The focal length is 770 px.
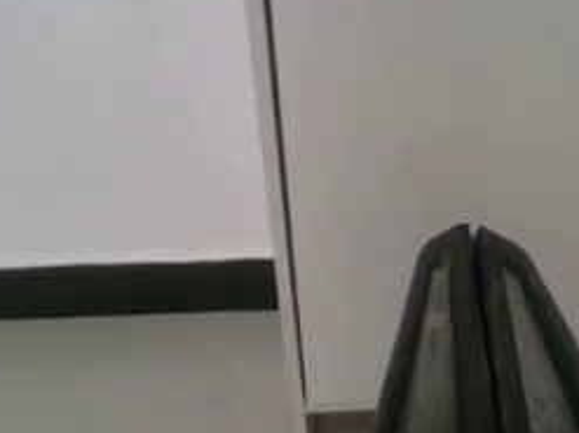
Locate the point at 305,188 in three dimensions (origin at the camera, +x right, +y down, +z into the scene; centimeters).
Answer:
(1.1, -1.6, 45.8)

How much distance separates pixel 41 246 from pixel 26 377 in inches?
5.43

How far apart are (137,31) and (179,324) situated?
0.32m

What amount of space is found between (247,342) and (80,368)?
0.573 ft

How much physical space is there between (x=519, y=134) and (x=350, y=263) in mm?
135

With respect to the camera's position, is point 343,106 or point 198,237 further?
point 198,237

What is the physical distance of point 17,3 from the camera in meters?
0.70

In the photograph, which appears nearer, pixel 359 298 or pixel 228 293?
pixel 359 298

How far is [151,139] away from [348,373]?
33.2 centimetres

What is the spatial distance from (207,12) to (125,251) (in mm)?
283

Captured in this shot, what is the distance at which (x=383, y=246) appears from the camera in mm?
488

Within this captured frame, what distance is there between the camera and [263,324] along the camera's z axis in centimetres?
85.8

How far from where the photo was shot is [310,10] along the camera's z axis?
0.39 m

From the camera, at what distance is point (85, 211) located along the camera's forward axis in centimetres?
82.5

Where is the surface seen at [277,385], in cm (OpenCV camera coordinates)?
(-1.1, 17.8, 80.3)

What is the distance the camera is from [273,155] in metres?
0.44

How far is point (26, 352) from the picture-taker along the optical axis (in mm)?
866

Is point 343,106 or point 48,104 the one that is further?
point 48,104

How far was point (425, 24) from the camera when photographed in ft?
1.32

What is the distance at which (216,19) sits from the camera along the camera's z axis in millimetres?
701

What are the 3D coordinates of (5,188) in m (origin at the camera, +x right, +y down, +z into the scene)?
(-0.275, -0.025, 0.812)
